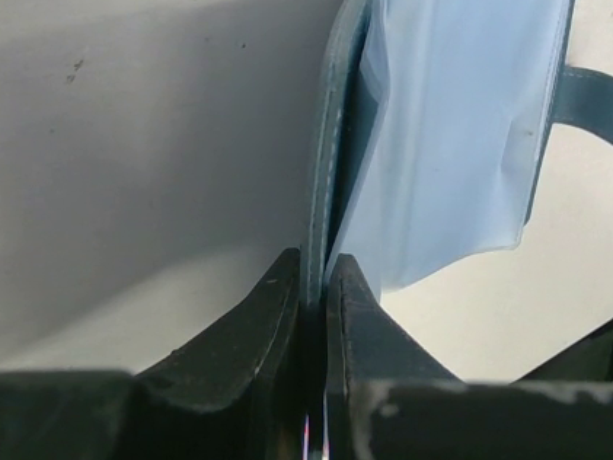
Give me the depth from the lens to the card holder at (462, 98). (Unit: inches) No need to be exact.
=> 7 inches
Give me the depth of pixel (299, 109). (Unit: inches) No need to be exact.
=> 6 inches
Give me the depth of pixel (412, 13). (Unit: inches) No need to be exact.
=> 6 inches
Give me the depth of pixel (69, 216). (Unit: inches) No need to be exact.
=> 5 inches
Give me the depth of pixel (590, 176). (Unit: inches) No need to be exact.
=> 11 inches
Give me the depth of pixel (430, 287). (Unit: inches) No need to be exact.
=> 9 inches
